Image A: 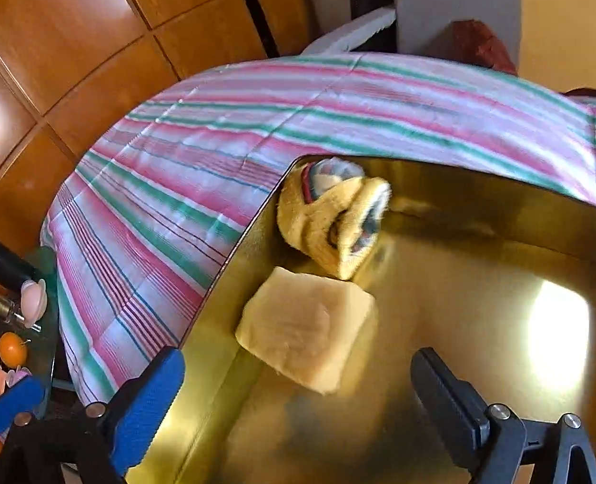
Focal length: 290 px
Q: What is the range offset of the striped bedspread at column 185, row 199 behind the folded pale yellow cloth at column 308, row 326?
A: 16.1 cm
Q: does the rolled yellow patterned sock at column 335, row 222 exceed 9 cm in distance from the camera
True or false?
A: true
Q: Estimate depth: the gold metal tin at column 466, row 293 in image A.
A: 16.1 cm
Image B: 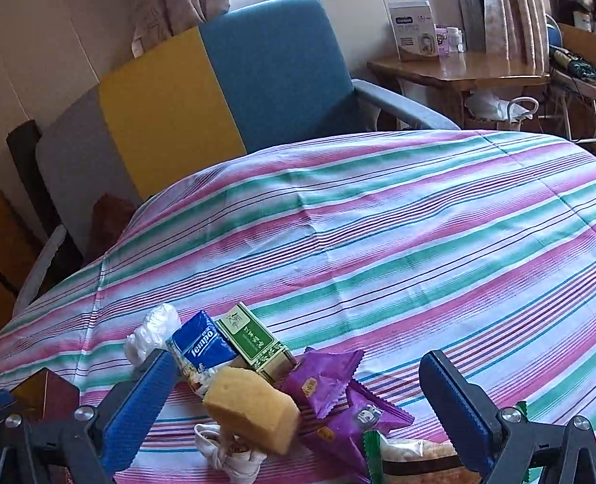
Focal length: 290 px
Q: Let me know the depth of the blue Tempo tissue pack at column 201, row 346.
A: 23.8 cm
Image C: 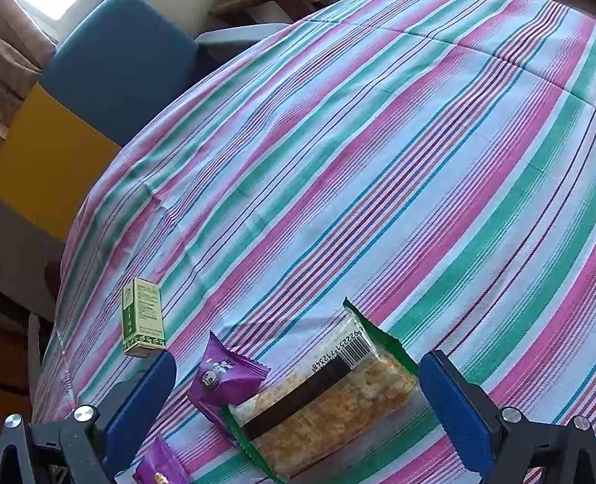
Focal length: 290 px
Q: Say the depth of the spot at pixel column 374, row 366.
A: 11.9 cm
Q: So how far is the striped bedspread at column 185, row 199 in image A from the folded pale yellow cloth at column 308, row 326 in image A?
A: 22.5 cm
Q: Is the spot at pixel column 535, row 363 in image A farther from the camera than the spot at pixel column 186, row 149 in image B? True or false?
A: false
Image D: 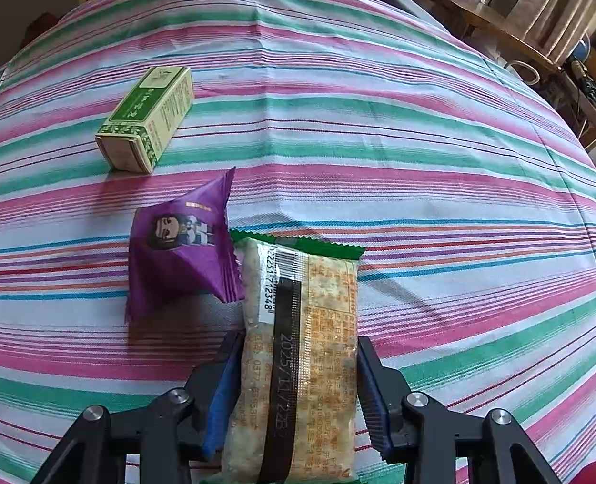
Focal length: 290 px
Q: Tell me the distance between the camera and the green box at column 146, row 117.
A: 13.2 cm
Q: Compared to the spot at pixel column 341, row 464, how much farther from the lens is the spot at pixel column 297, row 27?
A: 16.0 cm
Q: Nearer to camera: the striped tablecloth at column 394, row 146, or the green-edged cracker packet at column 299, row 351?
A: the green-edged cracker packet
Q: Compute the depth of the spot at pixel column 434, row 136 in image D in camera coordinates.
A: 20.1 cm
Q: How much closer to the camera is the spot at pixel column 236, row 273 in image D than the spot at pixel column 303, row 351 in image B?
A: 13.5 cm
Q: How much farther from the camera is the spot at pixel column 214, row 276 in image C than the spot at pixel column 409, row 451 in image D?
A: 17.7 cm
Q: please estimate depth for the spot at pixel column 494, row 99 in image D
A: 26.2 cm
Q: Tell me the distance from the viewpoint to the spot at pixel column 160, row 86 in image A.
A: 71.4 cm
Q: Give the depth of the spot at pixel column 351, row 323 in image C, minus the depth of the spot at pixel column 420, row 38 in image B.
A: -65.0 cm
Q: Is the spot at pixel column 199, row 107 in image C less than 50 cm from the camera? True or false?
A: true
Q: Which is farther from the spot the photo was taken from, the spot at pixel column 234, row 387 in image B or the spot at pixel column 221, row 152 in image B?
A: the spot at pixel column 221, row 152 in image B
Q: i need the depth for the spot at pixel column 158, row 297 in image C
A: 26.5 cm
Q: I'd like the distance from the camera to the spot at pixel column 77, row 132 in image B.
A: 72.9 cm
